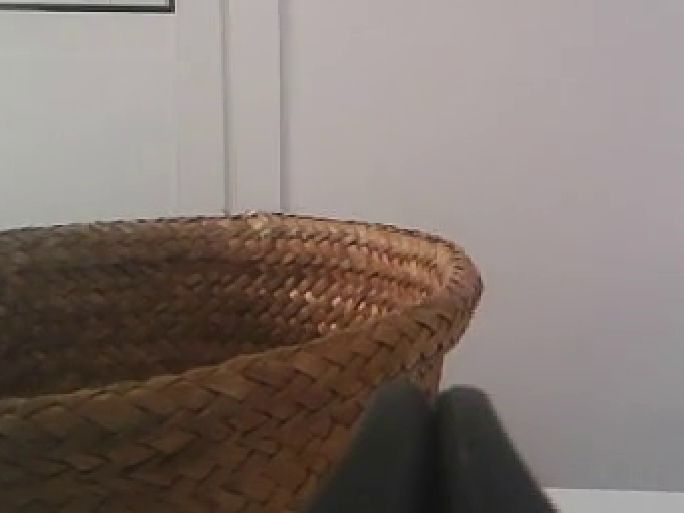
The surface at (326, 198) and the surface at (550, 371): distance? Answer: About 287 mm
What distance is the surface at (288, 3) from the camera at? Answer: About 983 mm
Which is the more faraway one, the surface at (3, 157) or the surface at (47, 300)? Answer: The surface at (3, 157)
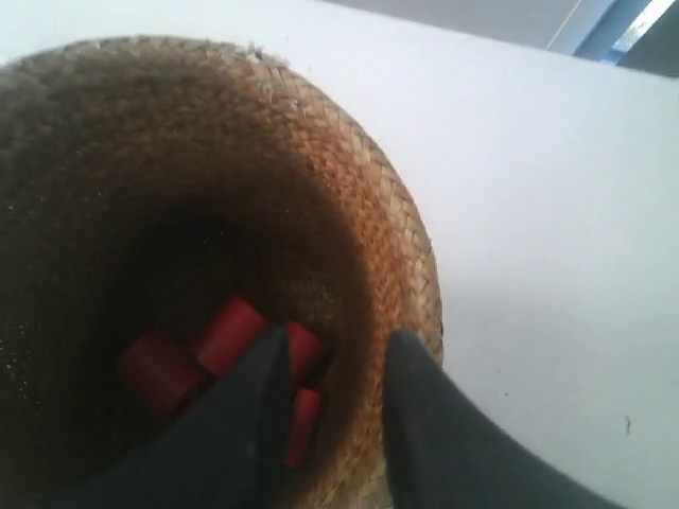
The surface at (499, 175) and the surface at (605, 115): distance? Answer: About 131 mm
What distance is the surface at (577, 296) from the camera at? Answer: About 465 mm
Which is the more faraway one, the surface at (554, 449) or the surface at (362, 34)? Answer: The surface at (362, 34)
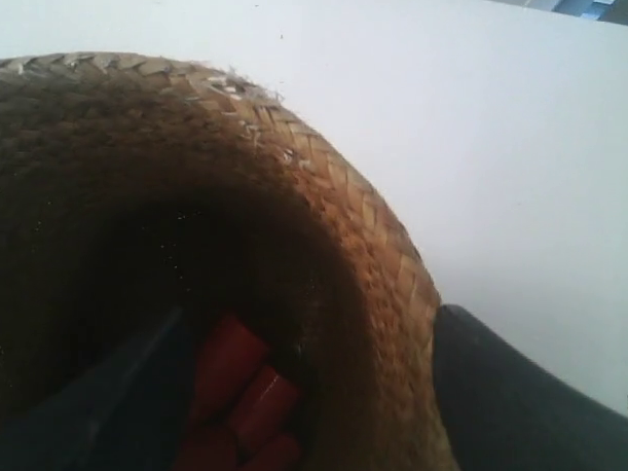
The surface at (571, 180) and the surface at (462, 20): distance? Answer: About 183 mm
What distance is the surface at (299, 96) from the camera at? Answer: About 456 mm
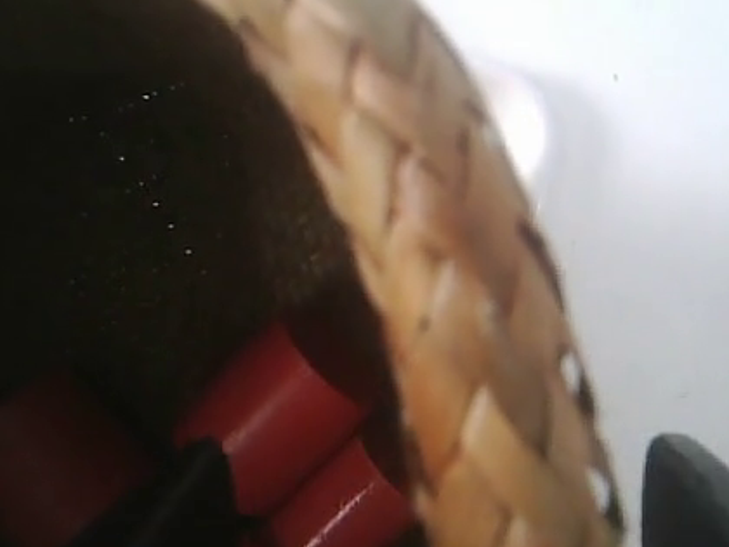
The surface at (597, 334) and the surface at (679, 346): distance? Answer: About 32 mm
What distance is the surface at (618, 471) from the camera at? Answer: About 321 mm
